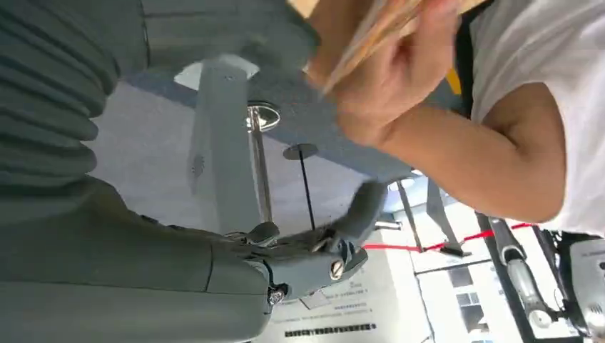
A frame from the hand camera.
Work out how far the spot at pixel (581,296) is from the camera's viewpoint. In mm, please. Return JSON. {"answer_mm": 1268}
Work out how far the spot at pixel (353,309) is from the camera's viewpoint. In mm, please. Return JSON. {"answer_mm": 5068}
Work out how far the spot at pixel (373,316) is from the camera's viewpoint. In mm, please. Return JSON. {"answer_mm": 4893}
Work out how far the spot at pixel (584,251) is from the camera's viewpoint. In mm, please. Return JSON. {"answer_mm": 1271}
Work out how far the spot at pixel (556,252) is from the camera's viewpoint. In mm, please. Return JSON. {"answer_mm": 1382}
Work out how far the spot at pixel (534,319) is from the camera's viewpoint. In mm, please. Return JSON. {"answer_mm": 1371}
